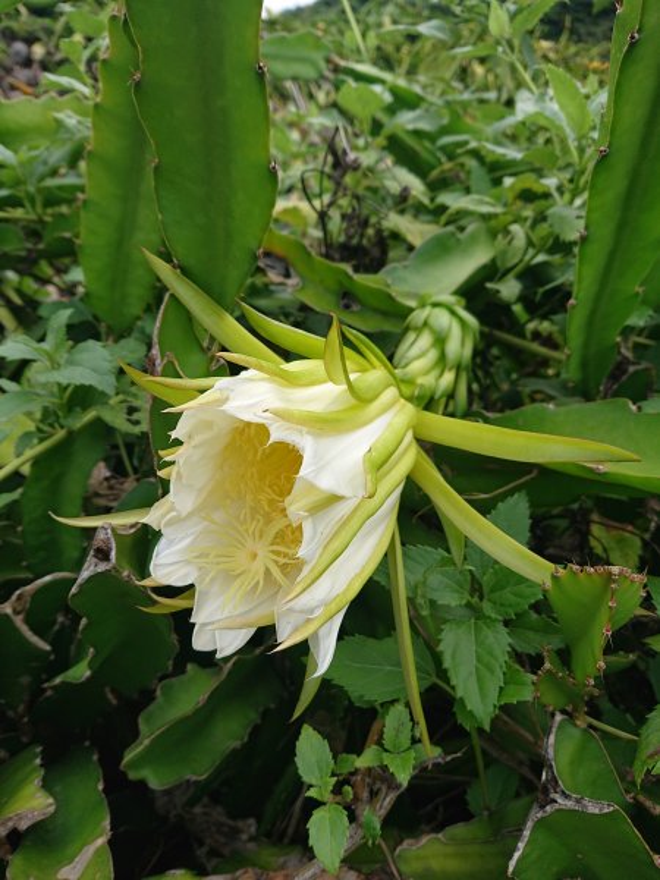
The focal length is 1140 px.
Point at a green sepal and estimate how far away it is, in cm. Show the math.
Position in the image: (512, 442)
Edges: (415, 427), (638, 459)
Span in pixels = √((638 - 415)² + (459 - 427)²) = 225 px
True span ≈ 11.9 cm
Distance = focal length × true span / span in pixels = 1140 × 11.9 / 225 = 60.3 cm
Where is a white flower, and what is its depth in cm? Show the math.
Position in the image: (280, 505)
Edges: (210, 649), (339, 387)
Span in pixels = √((339 - 210)² + (649 - 387)²) = 292 px
True span ≈ 14.9 cm
Distance = focal length × true span / span in pixels = 1140 × 14.9 / 292 = 58.2 cm
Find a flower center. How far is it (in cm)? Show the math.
Position in the image: (253, 512)
Edges: (250, 591), (257, 424)
Span in pixels = √((257 - 250)² + (591 - 424)²) = 167 px
True span ≈ 8.8 cm
Distance = focal length × true span / span in pixels = 1140 × 8.8 / 167 = 60.1 cm
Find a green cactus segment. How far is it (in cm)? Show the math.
Position in the image: (119, 195)
Edges: (116, 16), (119, 330)
Span in pixels = √((119 - 116)² + (330 - 16)²) = 314 px
True span ≈ 21.1 cm
Distance = focal length × true span / span in pixels = 1140 × 21.1 / 314 = 76.6 cm
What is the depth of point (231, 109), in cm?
65.0
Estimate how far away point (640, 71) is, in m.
0.632
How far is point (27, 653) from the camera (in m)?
0.677
